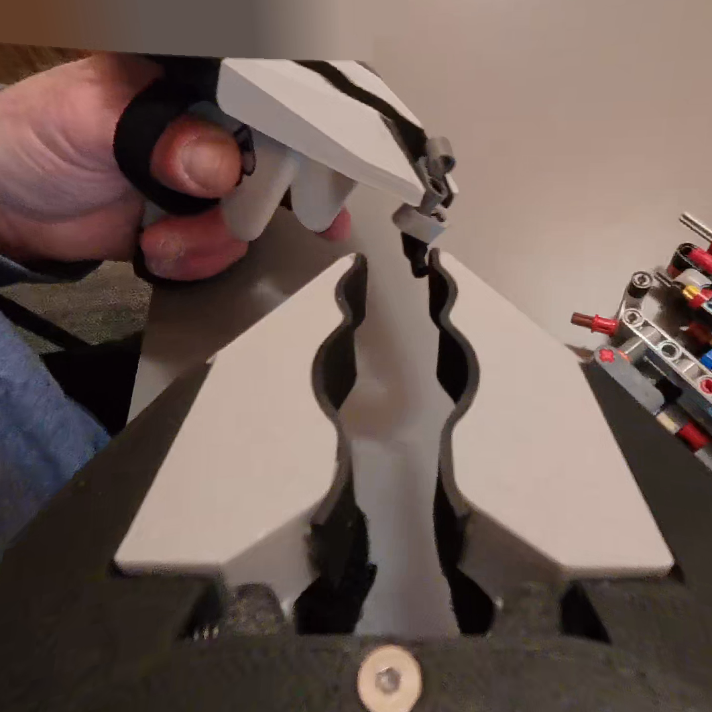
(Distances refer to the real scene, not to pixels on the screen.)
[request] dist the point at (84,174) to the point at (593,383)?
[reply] 191 mm
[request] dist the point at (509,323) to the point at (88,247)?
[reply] 201 mm
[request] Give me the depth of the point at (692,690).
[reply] 50 mm
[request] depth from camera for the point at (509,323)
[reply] 102 mm
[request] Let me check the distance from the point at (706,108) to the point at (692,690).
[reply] 274 mm
